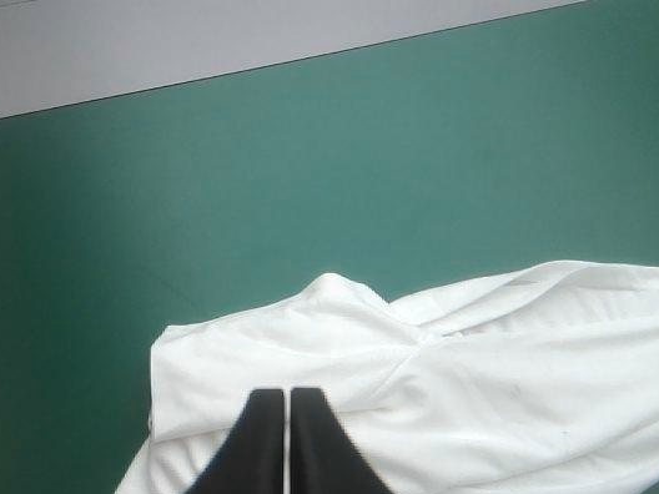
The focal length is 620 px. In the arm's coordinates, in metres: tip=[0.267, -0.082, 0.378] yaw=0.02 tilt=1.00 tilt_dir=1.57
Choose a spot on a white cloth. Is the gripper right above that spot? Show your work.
White cloth: at (517, 402)
Going straight down, the gripper lands: below the image
Error right in the image ≈ 0.172 m
Error up in the image ≈ 0.141 m
Image right, in the arm's axes = (cos(yaw), sin(yaw)) = (cos(0.02), sin(0.02)) = (1.000, 0.020)
Image up, in the arm's axes = (-sin(yaw), cos(yaw)) = (-0.020, 1.000)
Move = error right × image right + error up × image up = 0.172 × (1.000, 0.020) + 0.141 × (-0.020, 1.000) = (0.169, 0.144) m
Target = tip + move = (0.267, -0.082) + (0.169, 0.144) = (0.436, 0.062) m
Length of the move = √(0.169² + 0.144²) = 0.222 m
Lined up (within 0.02 m)? 0.222 ≥ 0.02, so no
